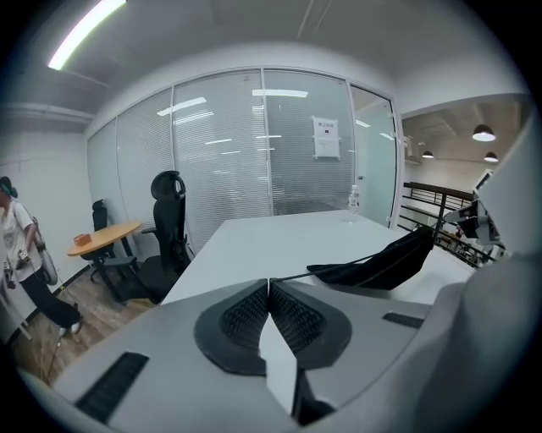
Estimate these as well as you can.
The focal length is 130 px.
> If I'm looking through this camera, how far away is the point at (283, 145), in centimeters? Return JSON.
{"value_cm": 124.7}
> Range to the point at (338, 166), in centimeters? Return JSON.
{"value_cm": 134.8}
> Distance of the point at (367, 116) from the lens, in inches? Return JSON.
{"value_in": 50.8}
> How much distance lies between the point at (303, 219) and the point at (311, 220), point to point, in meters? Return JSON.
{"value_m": 0.053}
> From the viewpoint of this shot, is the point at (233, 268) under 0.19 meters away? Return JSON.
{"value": false}
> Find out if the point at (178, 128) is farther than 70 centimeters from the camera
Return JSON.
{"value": true}
